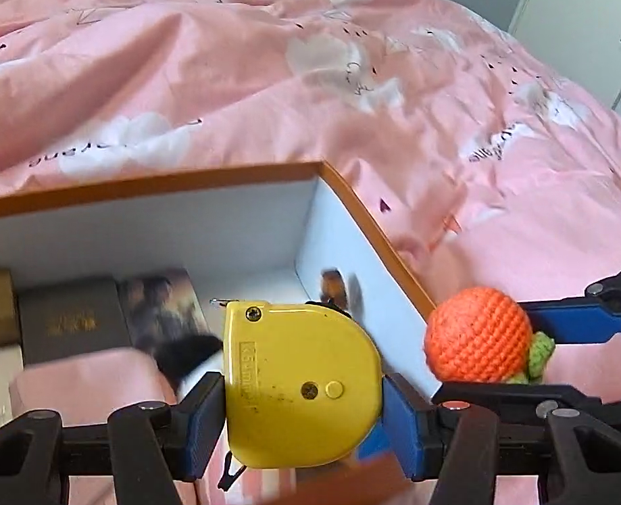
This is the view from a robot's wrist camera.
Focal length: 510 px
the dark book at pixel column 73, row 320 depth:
0.31 m
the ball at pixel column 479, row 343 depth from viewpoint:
0.17 m
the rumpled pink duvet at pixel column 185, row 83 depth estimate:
0.49 m
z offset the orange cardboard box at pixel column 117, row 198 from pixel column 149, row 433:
0.22 m
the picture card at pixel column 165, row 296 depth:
0.35 m
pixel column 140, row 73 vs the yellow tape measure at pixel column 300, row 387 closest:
The yellow tape measure at pixel column 300, row 387
